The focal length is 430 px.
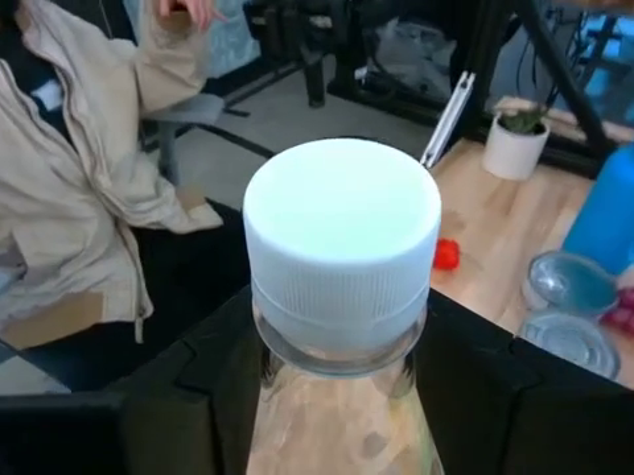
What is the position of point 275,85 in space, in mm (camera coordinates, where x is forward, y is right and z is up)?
(2822, -277, 1009)

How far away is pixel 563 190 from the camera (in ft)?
2.037

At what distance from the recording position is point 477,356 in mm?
73

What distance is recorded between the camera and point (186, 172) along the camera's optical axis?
6.905ft

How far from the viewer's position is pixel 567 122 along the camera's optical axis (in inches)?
28.40

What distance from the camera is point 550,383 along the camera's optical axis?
6.2 centimetres

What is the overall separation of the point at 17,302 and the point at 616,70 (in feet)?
10.015

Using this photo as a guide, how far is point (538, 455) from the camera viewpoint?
0.192 feet

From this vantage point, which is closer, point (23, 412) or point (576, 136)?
point (23, 412)

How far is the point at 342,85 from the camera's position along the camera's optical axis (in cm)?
82.4

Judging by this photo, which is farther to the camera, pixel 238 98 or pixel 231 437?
pixel 238 98

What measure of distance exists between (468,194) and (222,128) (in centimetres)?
203.1

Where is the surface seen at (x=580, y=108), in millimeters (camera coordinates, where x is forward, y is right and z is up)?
(592, 359, 176)

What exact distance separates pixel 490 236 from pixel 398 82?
15.88 inches

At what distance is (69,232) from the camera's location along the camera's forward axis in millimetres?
656

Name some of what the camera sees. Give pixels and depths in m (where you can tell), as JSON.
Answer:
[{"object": "shoulder", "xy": [336, 395]}, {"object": "person", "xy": [27, 172]}, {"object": "white cap", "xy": [341, 226], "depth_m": 0.060}]

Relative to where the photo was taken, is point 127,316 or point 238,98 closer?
point 127,316

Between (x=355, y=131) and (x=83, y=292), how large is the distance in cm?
189.5
